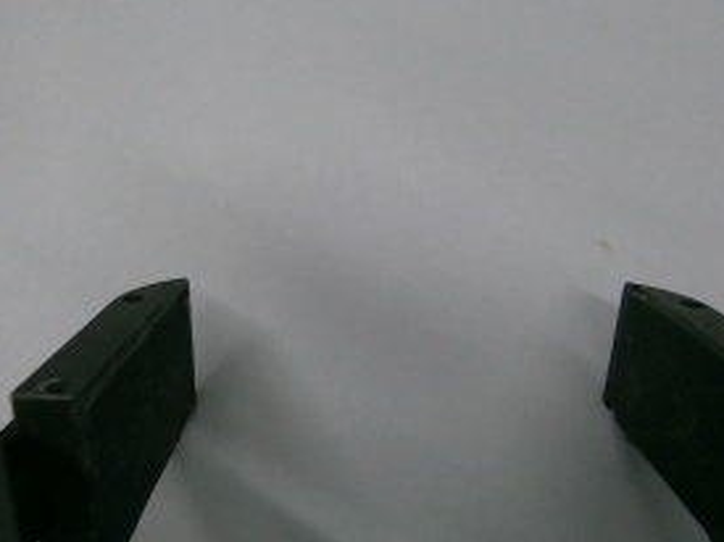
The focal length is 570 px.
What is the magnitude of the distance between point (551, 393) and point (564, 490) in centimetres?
1.7

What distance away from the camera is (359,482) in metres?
0.096

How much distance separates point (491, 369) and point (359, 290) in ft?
0.095

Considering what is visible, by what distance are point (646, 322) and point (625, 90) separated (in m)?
0.082

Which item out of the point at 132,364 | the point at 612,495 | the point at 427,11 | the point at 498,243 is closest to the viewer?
the point at 132,364

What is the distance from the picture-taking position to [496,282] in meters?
0.115

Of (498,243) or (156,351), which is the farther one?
(498,243)

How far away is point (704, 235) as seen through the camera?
0.397ft

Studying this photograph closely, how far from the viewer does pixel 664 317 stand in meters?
0.079

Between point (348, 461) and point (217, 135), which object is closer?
point (348, 461)

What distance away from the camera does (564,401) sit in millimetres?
104

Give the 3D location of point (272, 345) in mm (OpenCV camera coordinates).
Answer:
(-17, 14, 108)

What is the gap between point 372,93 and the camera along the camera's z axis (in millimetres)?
140

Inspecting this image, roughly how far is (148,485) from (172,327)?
0.067 ft

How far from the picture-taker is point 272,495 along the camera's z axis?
0.312ft

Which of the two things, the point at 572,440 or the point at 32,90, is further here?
the point at 32,90

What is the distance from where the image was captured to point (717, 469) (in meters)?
0.070

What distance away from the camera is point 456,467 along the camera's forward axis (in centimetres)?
9.8

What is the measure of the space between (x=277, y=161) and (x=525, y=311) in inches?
2.46

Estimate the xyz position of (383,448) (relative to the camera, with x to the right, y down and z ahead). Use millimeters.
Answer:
(4, 31, 99)

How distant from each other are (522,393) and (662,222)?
51 millimetres

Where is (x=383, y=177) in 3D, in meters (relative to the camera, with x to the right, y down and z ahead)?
(0.005, -0.021, 0.127)

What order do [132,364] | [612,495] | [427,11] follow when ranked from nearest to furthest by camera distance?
[132,364]
[612,495]
[427,11]
